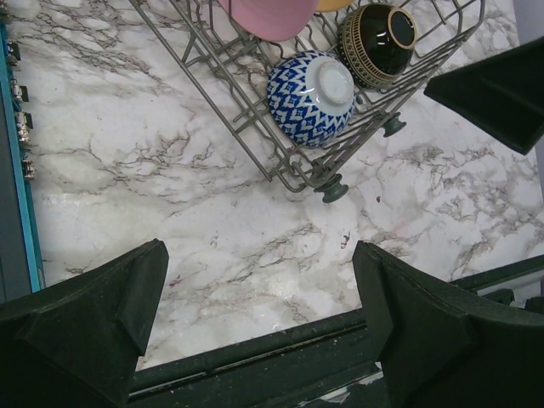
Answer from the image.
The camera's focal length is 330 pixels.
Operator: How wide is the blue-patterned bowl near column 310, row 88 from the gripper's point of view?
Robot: 10.0cm
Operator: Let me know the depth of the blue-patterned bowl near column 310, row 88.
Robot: 36.2cm
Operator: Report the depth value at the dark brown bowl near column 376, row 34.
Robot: 41.3cm
